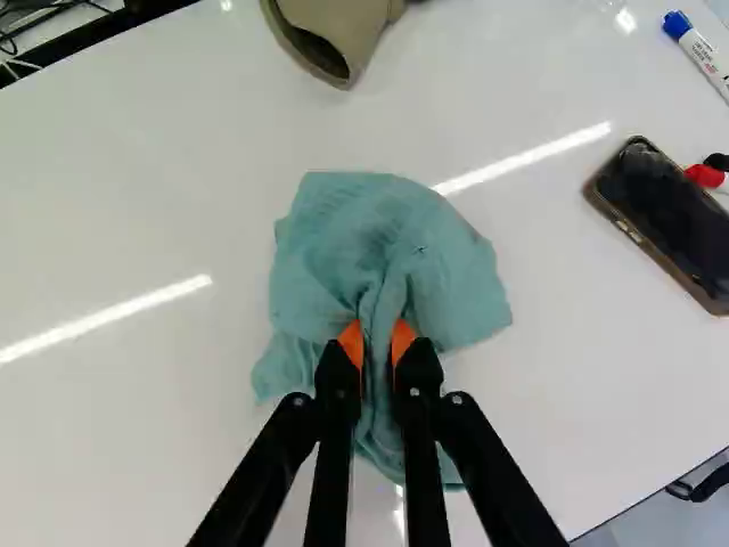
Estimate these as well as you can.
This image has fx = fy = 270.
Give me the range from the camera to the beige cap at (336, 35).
Close to 23 centimeters.
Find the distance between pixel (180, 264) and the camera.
23 centimeters or so.
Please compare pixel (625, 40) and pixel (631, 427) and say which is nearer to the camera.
It looks like pixel (631, 427) is nearer.
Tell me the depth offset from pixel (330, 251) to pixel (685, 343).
By about 4 centimeters.
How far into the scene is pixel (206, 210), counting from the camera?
Somewhere near 24 centimeters.
